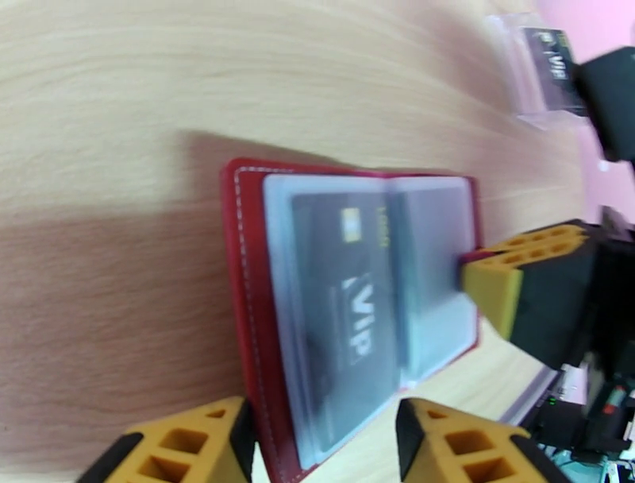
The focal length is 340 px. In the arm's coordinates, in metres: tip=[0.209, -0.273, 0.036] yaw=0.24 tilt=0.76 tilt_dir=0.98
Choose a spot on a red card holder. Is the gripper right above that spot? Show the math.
Red card holder: pixel (243, 175)
Where the gripper would land: (310, 401)
Offset right in the picture ≈ -0.021 m
Offset up in the picture ≈ 0.068 m
Picture right, in the arm's axes = (cos(yaw), sin(yaw)) = (cos(0.24), sin(0.24)) = (0.971, 0.238)
Picture up, in the arm's axes = (-sin(yaw), cos(yaw)) = (-0.238, 0.971)
Move = offset right * picture right + offset up * picture up = -0.021 * (0.971, 0.238) + 0.068 * (-0.238, 0.971) = (-0.037, 0.061) m
Target = tip + move = (0.209, -0.273) + (-0.037, 0.061) = (0.172, -0.212) m
Distance to move = sqrt((-0.037)^2 + 0.061^2) = 0.071 m
Lined up (within 0.02 m)? 0.071 >= 0.02, so no
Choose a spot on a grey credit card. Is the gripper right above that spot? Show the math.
Grey credit card: pixel (340, 229)
Where the gripper would land: (310, 401)
Offset right in the picture ≈ 0.015 m
Offset up in the picture ≈ 0.055 m
Picture right, in the arm's axes = (cos(yaw), sin(yaw)) = (cos(0.24), sin(0.24)) = (0.971, 0.238)
Picture up, in the arm's axes = (-sin(yaw), cos(yaw)) = (-0.238, 0.971)
Move = offset right * picture right + offset up * picture up = 0.015 * (0.971, 0.238) + 0.055 * (-0.238, 0.971) = (0.001, 0.057) m
Target = tip + move = (0.209, -0.273) + (0.001, 0.057) = (0.210, -0.216) m
Distance to move = sqrt(0.001^2 + 0.057^2) = 0.057 m
Lined up (within 0.02 m)? 0.057 >= 0.02, so no
